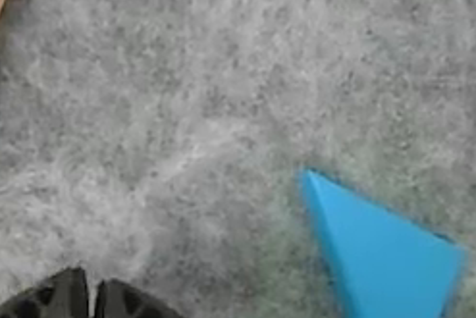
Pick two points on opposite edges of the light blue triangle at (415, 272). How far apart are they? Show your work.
Real size ≈ 2.6 cm
Edges: (337, 299), (463, 256)
Size in pixels = sqrt((463 - 337)^2 + (299 - 256)^2) = 133 px
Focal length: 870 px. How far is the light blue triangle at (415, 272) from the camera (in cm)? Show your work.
Depth = focal length * real size / size in pixels = 870 * 2.6 / 133 = 17.0 cm
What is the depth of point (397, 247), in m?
0.164
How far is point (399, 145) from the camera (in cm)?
17.2
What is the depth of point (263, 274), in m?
0.165
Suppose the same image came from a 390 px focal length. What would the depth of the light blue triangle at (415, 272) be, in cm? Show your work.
Depth = focal length * real size / size in pixels = 390 * 2.6 / 133 = 7.6 cm
